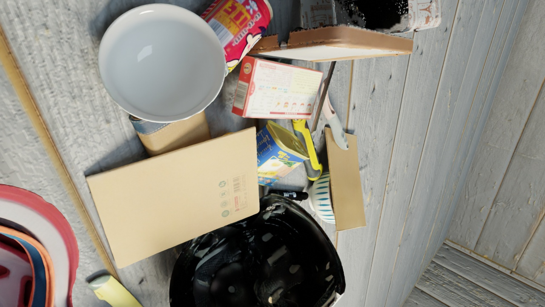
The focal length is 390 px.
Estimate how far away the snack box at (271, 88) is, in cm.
55.6
